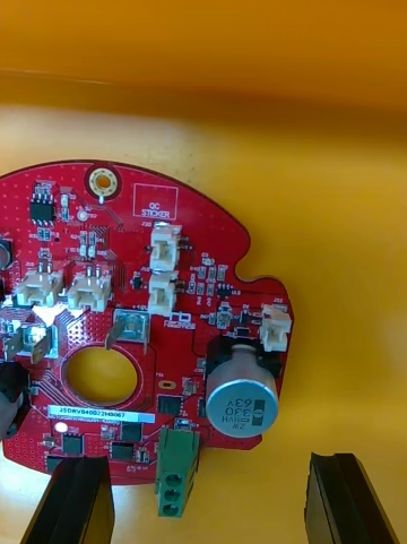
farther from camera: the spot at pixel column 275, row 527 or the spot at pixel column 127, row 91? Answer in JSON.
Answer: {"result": "spot at pixel column 275, row 527"}
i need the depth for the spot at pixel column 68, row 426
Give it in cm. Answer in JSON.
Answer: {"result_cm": 12.1}
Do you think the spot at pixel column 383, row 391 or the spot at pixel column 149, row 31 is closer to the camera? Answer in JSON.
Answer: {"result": "spot at pixel column 149, row 31"}
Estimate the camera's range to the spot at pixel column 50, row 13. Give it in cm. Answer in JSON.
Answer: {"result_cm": 9.8}
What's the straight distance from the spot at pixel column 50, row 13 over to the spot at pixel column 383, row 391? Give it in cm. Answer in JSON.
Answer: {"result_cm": 12.6}
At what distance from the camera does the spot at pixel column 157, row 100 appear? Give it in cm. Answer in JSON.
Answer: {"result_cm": 10.2}
